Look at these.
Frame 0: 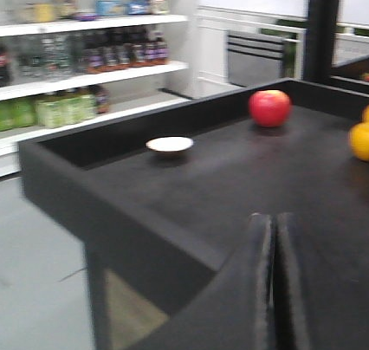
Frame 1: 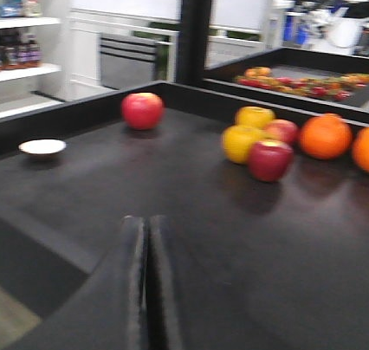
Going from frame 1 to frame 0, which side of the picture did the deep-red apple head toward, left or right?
Right
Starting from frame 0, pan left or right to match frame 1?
Right
